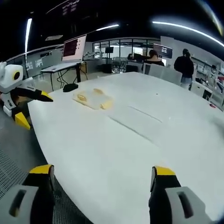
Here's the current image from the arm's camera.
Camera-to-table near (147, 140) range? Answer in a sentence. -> The scene depth at the table near (147, 140) is 243mm.
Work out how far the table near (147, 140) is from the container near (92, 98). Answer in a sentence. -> The distance from the table near (147, 140) to the container near (92, 98) is 297mm.
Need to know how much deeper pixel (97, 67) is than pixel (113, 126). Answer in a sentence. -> From the camera, pixel (97, 67) is more distant than pixel (113, 126) by 4468mm.
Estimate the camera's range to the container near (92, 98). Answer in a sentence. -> The container near (92, 98) has a depth from the camera of 435mm.
